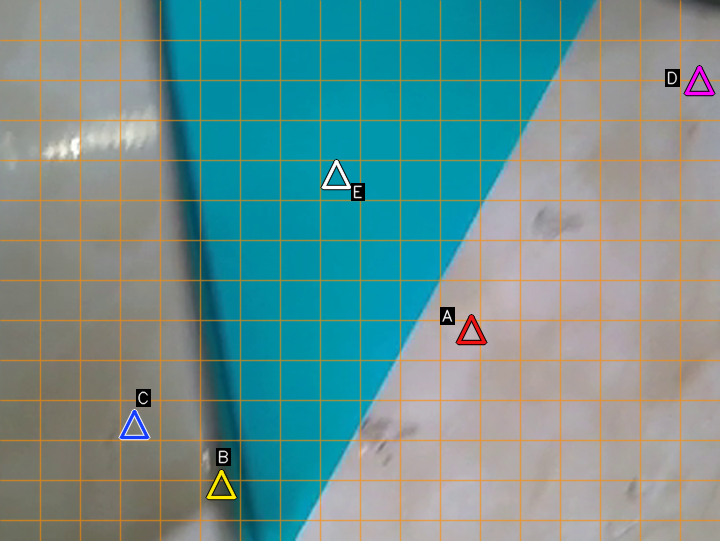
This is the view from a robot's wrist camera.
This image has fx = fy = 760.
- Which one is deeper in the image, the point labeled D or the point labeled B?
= point labeled D
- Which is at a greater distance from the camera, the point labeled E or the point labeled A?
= point labeled A
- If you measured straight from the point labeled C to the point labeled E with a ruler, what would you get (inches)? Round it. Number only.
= 2
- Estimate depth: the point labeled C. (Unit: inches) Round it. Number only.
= 4
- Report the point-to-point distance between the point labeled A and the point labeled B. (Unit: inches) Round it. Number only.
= 2
